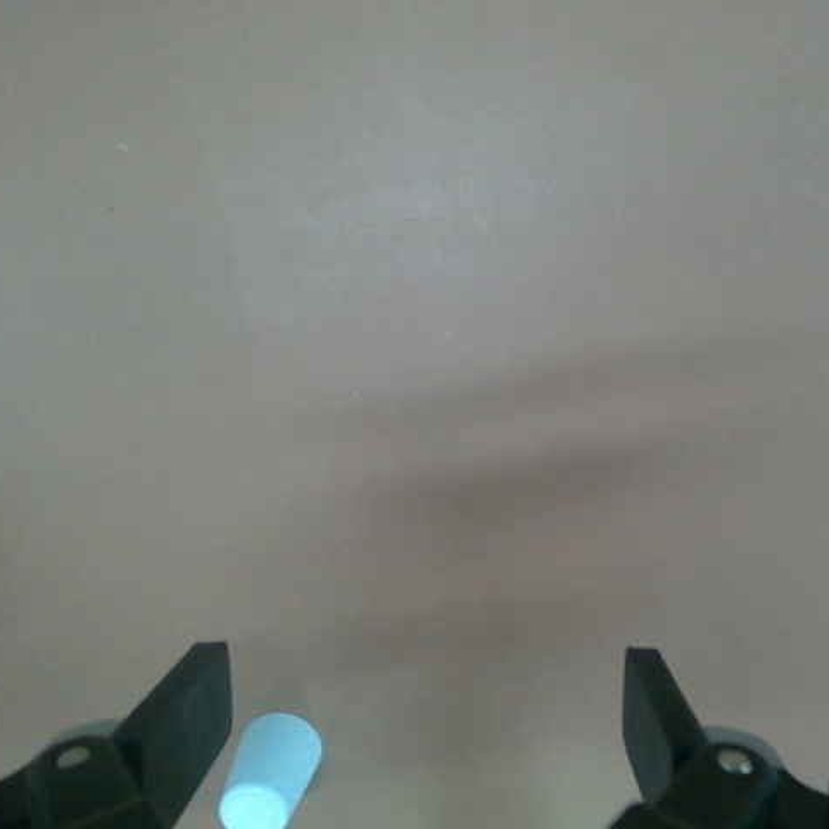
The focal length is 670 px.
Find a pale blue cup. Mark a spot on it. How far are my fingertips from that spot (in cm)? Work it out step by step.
Where the fingertips would meet: pixel (433, 660), depth ≈ 16.4 cm
Pale blue cup: pixel (272, 769), depth ≈ 55.7 cm
Forward = object depth − fingertip depth = 55.7 − 16.4 = 39.3 cm
Right of the fingertips ≈ -16.2 cm
Down from the fingertips ≈ 23.6 cm
Total distance = √(forward² + right² + down²) = √(39.3² + (-16.2)² + 23.6²) = 48.6 cm
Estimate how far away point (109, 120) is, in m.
0.516
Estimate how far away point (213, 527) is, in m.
0.584
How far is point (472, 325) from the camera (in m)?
0.548
